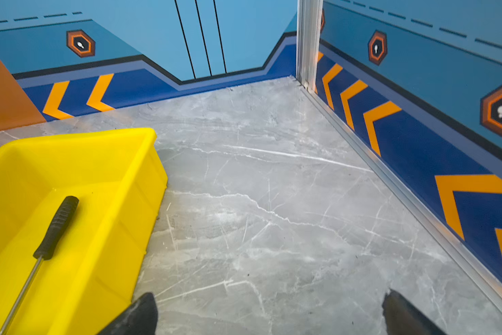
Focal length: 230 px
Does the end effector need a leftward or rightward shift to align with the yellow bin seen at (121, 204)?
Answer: left
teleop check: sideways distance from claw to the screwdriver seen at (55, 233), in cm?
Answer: left 23.7
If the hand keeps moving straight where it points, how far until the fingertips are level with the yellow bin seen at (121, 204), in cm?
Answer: 10.2
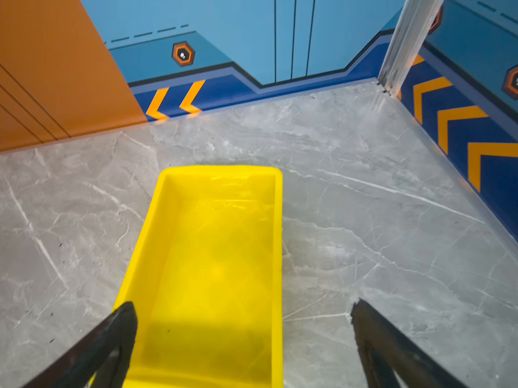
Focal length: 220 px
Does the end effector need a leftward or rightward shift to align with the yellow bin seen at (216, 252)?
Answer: left
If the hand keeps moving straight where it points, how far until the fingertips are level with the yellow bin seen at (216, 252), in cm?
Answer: 18.5
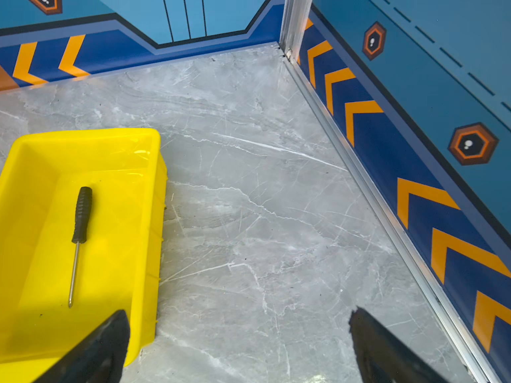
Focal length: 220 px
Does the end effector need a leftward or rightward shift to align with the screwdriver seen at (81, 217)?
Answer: left
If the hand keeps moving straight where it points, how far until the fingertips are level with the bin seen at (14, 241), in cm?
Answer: 14.3
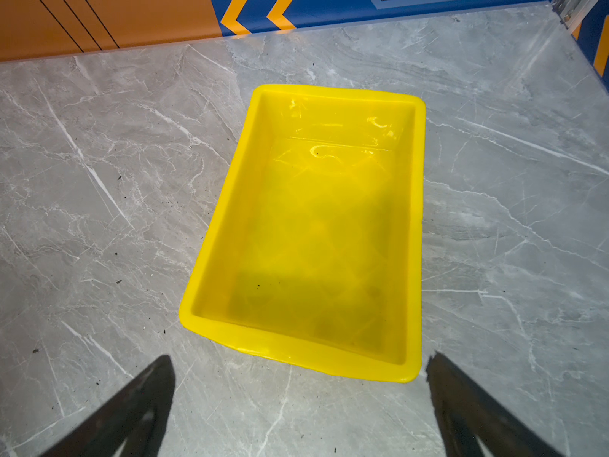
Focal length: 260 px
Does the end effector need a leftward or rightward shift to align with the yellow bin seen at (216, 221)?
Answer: left
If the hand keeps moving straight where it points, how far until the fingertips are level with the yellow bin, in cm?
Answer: 14.0
